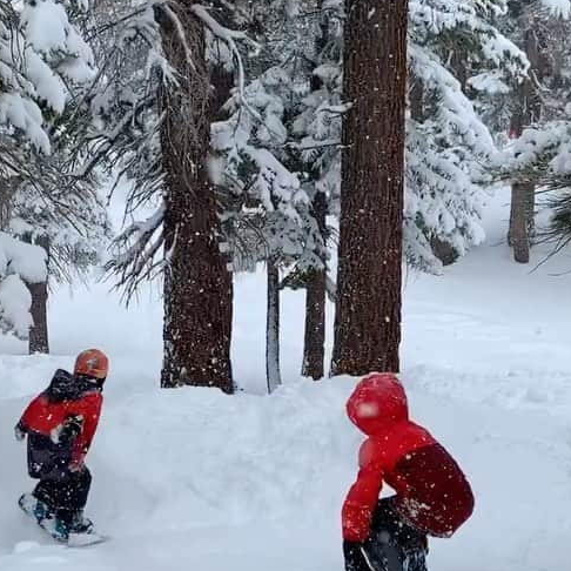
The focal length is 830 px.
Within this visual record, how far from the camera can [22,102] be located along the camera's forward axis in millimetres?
6461

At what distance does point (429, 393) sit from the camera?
30.5 ft

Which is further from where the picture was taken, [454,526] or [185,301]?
[185,301]

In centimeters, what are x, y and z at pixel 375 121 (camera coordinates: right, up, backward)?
(92, 168, -853)

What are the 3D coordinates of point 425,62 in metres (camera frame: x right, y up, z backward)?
(2.19, 3.47, -13.00)

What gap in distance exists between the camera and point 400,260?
28.9 feet

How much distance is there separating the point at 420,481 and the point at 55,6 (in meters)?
4.03

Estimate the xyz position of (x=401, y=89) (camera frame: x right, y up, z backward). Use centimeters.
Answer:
(121, 204, -867)

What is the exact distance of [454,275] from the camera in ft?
91.4

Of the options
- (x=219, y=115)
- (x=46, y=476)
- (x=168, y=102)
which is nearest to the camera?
(x=46, y=476)

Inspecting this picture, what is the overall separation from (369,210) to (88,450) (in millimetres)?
3653

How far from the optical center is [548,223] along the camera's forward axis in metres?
5.91

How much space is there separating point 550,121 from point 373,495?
2.87 m

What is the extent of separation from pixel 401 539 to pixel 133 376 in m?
6.95

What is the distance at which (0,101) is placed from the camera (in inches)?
249

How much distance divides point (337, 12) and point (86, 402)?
7.75m

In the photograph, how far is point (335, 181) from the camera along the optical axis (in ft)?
43.7

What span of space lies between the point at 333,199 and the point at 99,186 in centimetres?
477

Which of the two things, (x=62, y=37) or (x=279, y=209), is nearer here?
(x=62, y=37)

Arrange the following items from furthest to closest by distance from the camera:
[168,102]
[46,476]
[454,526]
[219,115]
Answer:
[219,115] > [168,102] > [46,476] > [454,526]

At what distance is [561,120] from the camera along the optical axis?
5.75 m

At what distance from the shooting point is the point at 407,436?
5.11m

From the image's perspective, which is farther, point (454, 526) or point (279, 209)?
point (279, 209)
